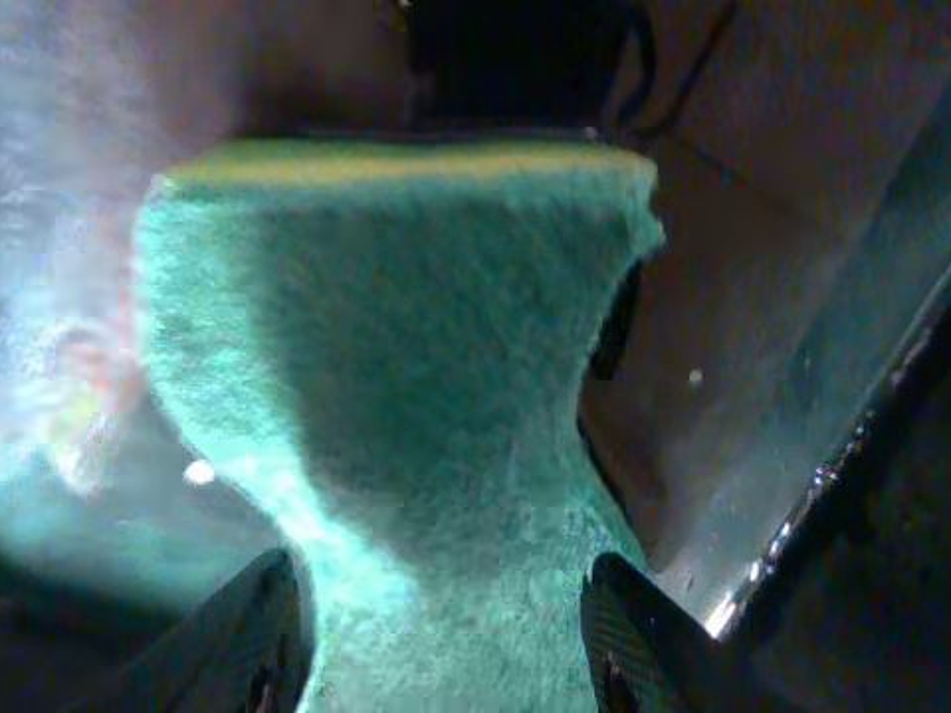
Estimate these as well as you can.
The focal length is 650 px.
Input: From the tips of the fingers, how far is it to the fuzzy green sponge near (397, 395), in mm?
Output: 29 millimetres.
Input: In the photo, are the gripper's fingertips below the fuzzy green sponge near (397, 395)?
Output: Yes.
